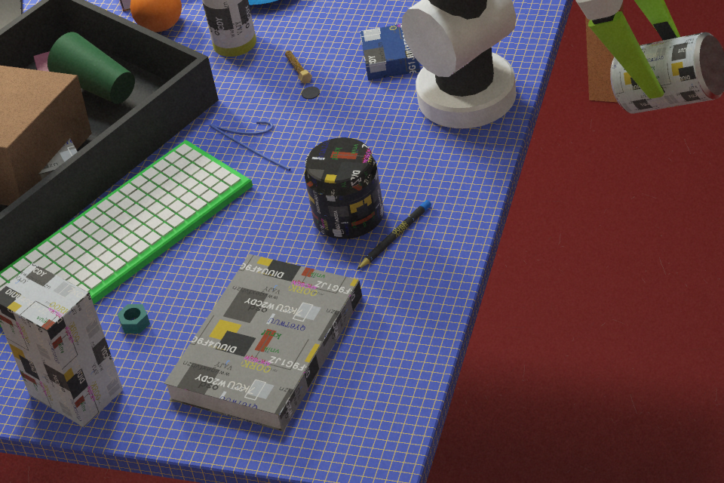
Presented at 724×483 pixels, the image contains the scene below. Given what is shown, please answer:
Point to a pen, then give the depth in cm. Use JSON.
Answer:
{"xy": [395, 233], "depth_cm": 203.2}

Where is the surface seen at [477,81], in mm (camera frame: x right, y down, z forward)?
(147, -205, 2146)

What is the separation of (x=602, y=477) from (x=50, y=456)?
1.267 meters

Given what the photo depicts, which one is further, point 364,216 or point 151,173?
point 151,173

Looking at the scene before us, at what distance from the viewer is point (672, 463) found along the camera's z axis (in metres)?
2.891

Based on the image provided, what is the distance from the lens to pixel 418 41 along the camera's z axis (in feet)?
6.943

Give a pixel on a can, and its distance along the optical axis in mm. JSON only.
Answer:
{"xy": [676, 73], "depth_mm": 1816}

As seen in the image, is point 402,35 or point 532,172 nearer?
point 402,35

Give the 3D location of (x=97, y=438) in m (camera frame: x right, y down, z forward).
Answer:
(-0.295, 0.220, 1.872)

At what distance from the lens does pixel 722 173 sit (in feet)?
11.108

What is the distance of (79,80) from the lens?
225.7 centimetres

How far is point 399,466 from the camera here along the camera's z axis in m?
1.790

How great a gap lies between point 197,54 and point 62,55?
0.621ft

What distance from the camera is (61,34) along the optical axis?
7.898ft

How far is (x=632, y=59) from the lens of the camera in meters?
1.793

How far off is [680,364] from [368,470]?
1.379m

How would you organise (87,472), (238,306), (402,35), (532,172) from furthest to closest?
1. (532,172)
2. (87,472)
3. (402,35)
4. (238,306)

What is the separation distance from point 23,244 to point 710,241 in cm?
159.9

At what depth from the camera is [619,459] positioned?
2.910m
